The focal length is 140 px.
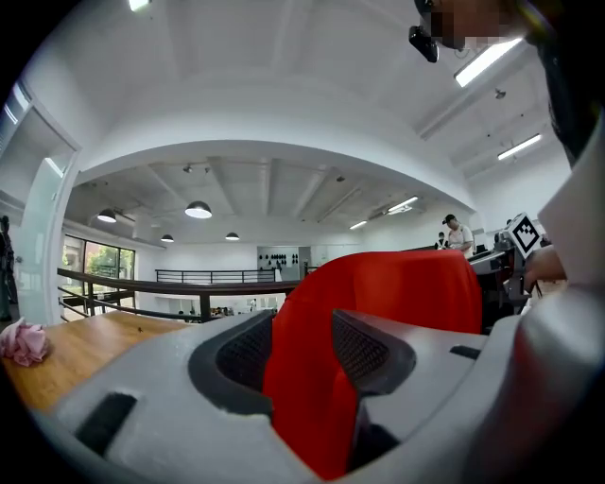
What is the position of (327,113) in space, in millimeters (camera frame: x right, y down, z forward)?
(314, -1666, 1483)

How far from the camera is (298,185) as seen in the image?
15.812ft

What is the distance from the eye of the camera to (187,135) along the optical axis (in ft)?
3.077

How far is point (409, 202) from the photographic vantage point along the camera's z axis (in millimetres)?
4390

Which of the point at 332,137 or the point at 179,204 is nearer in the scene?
the point at 332,137

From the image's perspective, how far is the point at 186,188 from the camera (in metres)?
3.766

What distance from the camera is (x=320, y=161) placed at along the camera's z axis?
1429 millimetres

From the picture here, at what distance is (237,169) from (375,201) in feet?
17.728

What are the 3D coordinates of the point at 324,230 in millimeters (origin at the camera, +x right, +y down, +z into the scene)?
(1197, -606, 7975)

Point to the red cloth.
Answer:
(396,285)

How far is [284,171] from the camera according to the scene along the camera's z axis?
402.6 cm

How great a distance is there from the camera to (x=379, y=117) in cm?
187.1

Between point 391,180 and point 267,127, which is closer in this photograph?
point 267,127

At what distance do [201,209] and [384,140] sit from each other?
3.414 m

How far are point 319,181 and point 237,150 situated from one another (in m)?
3.479

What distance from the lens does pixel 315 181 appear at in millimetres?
4486

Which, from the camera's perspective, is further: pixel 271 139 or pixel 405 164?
pixel 405 164

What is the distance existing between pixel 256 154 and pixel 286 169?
9.684 feet
